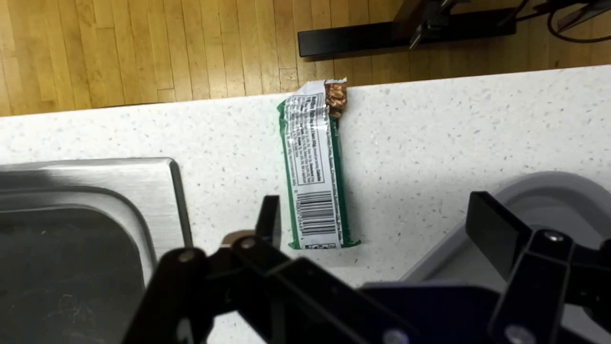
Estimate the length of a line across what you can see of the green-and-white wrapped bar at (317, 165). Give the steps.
True size ≈ 12.3 cm
Edge pixels: (310, 81), (325, 249)
Size in pixels = √((325 − 310)² + (249 − 81)²) = 169 px
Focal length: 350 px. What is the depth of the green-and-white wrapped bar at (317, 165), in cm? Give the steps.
Distance from the camera = focal length × true size / size in pixels = 350 × 12.3 / 169 = 25.5 cm
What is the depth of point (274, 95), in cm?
26.6
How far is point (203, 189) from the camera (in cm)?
27.9
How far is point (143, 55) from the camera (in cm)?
113.5
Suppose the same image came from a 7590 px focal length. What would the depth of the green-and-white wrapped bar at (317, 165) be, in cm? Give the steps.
Distance from the camera = focal length × true size / size in pixels = 7590 × 12.3 / 169 = 552.4 cm
